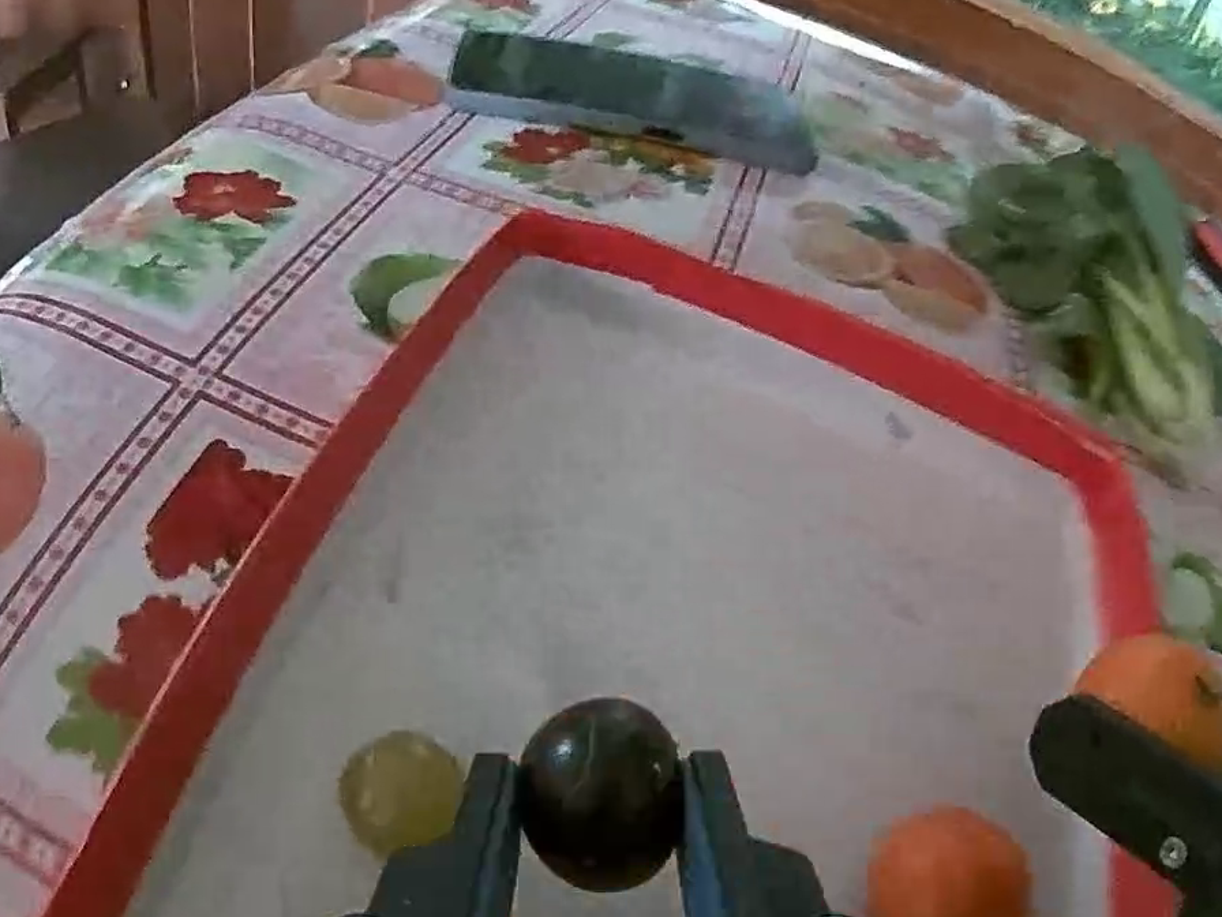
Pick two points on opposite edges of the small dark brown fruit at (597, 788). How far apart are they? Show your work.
True size ≈ 2.8 cm
Endpoints: (587, 701), (609, 891)
Size in the image = √((609 - 587)² + (891 - 701)²) = 191 px
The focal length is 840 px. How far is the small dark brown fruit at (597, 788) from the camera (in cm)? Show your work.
Depth = focal length × true size / size in the image = 840 × 2.8 / 191 = 12.3 cm
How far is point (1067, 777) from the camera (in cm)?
12.3
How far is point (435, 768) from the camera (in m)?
0.14
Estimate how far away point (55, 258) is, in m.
0.21
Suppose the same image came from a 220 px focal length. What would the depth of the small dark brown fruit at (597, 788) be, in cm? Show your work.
Depth = focal length × true size / size in the image = 220 × 2.8 / 191 = 3.2 cm
